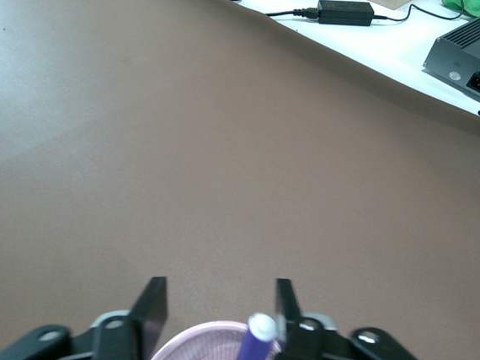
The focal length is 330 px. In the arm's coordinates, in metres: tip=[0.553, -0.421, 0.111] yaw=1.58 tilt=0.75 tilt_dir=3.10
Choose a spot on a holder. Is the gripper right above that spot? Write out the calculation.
Holder: at (200, 346)
Going straight down, the gripper lands at: (222, 337)
Error right in the image ≈ -0.017 m
Error up in the image ≈ -0.005 m
Image right, in the arm's axes = (cos(yaw), sin(yaw)) = (cos(1.58), sin(1.58)) = (-0.009, 1.000)
Image up, in the arm's axes = (-sin(yaw), cos(yaw)) = (-1.000, -0.009)
Move = error right * image right + error up * image up = -0.017 * (-0.009, 1.000) + (-0.005) * (-1.000, -0.009) = (0.005, -0.017) m
Target = tip + move = (0.553, -0.421) + (0.005, -0.017) = (0.558, -0.438) m
Distance to move = sqrt(0.005^2 + (-0.017)^2) = 0.018 m
Lined up (within 0.02 m)? 0.018 < 0.02, so yes
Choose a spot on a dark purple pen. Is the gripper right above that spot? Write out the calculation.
Dark purple pen: at (257, 343)
Going straight down, the gripper lands at: (222, 337)
Error right in the image ≈ 0.017 m
Error up in the image ≈ -0.023 m
Image right, in the arm's axes = (cos(yaw), sin(yaw)) = (cos(1.58), sin(1.58)) = (-0.009, 1.000)
Image up, in the arm's axes = (-sin(yaw), cos(yaw)) = (-1.000, -0.009)
Move = error right * image right + error up * image up = 0.017 * (-0.009, 1.000) + (-0.023) * (-1.000, -0.009) = (0.023, 0.017) m
Target = tip + move = (0.553, -0.421) + (0.023, 0.017) = (0.576, -0.404) m
Distance to move = sqrt(0.023^2 + 0.017^2) = 0.029 m
Lined up (within 0.02 m)? 0.029 >= 0.02, so no
